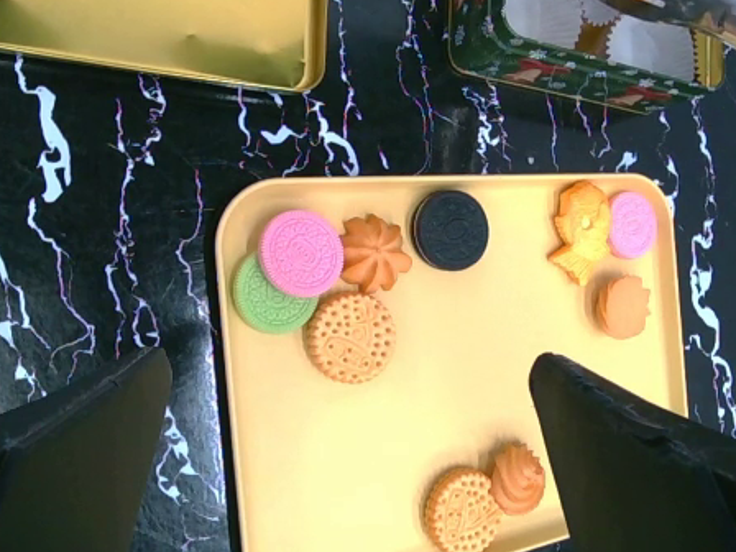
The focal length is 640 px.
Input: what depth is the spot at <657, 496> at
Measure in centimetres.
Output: 8.9 centimetres.
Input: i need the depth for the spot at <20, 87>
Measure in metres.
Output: 0.284 metres.
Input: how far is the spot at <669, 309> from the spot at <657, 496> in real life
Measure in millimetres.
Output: 383 millimetres.
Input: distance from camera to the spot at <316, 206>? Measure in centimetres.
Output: 33.7 centimetres.
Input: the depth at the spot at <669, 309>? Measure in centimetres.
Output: 43.5 centimetres.
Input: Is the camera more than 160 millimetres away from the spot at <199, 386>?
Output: Yep.
